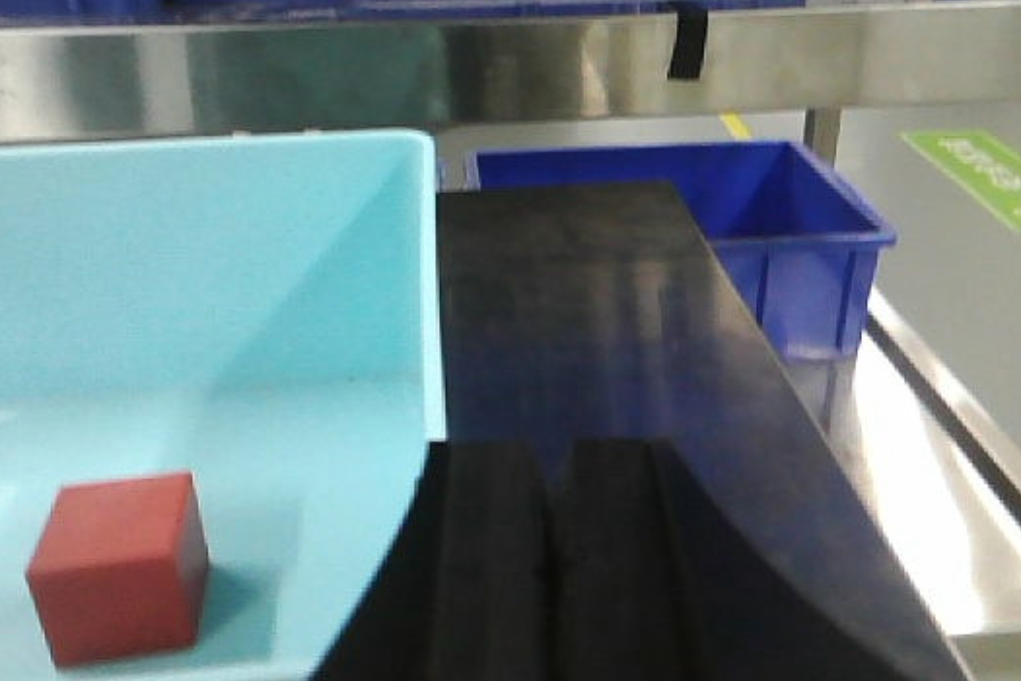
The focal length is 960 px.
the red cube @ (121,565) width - 49 millimeters
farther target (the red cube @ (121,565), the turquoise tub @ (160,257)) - the turquoise tub
